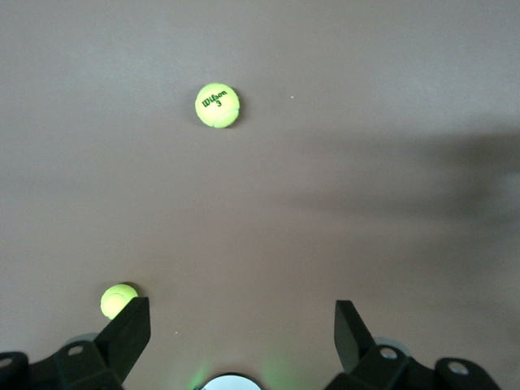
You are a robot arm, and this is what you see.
Operator: Could you tell me whether the ball at (217, 105) would fit into a gap 4 centimetres wide?
Robot: No.
